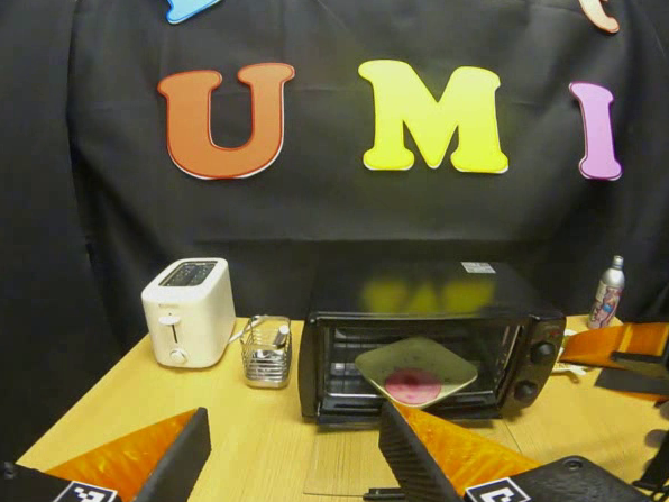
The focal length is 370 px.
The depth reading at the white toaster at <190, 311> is fifty-one centimetres.
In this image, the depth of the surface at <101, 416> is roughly forty centimetres.
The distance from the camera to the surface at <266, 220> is seventy-six centimetres.
